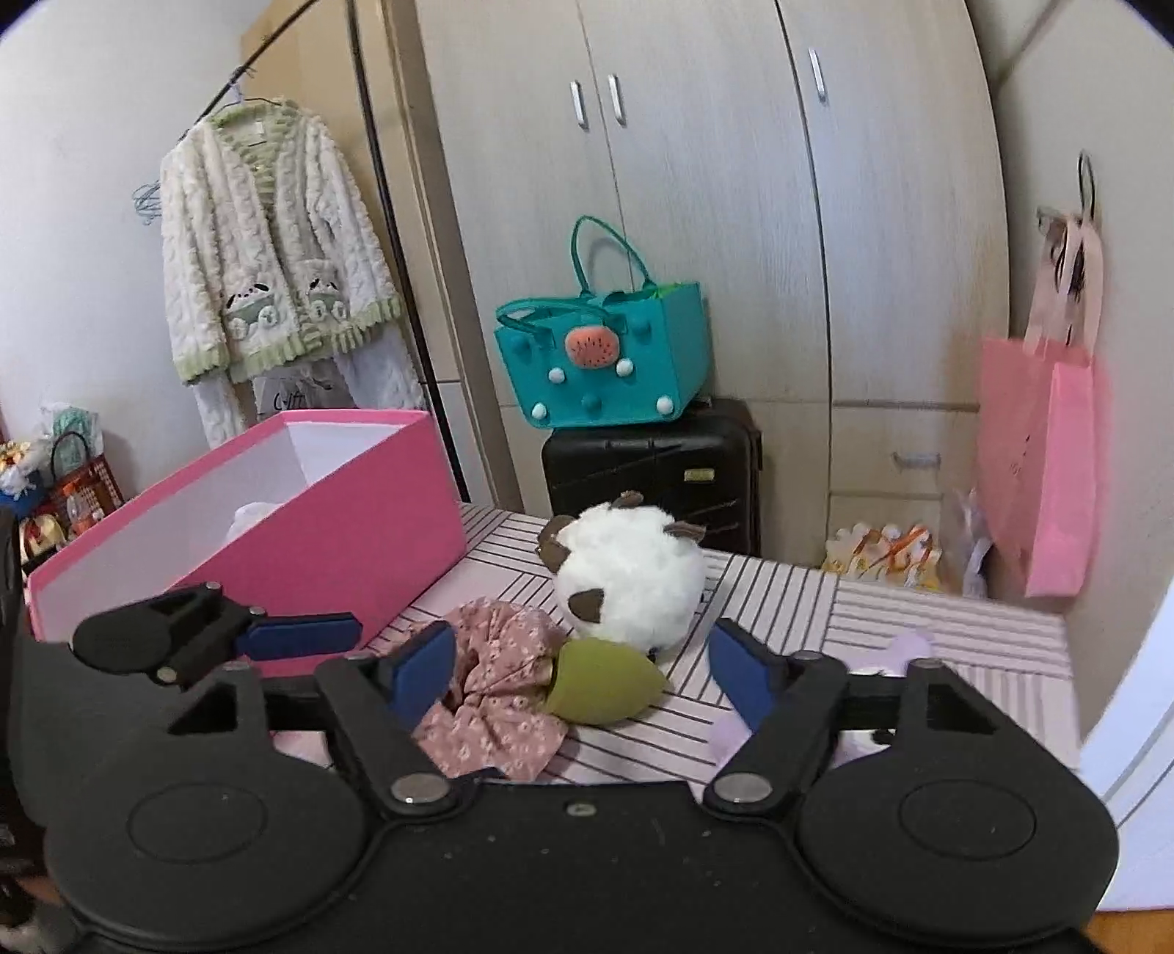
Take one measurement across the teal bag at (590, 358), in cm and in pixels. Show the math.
True span ≈ 33.6 cm
Edges: (531, 424), (658, 285)
Span in pixels = √((658 − 531)² + (424 − 285)²) = 188 px
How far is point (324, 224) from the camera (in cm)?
105.8
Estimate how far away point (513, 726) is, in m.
0.221
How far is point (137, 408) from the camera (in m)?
1.234
